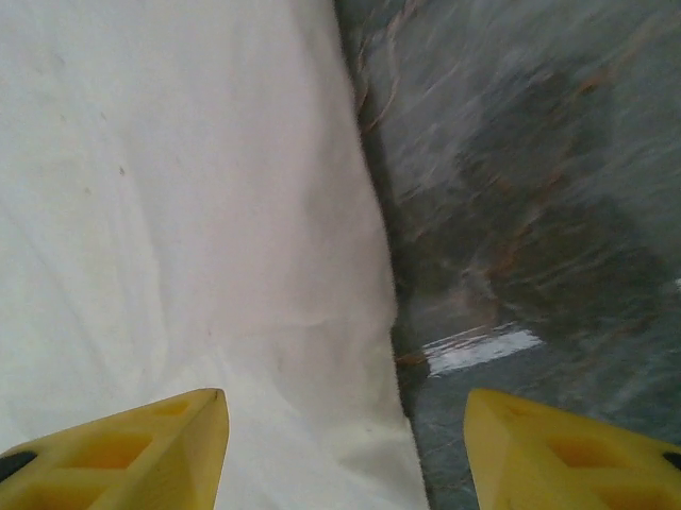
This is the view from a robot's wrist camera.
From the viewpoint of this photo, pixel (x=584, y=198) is 101 millimeters away.
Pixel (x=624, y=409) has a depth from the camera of 110 millimeters.
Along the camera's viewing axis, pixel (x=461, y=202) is 112 millimeters out.
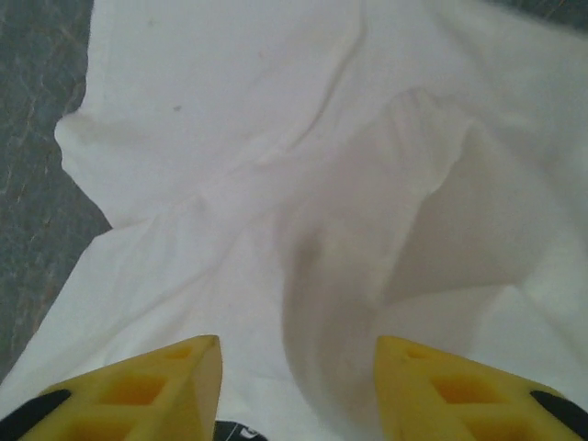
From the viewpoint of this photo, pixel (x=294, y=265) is 204 millimeters away.
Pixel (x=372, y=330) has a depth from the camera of 189 millimeters.
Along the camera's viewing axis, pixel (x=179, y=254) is 248 millimeters out.
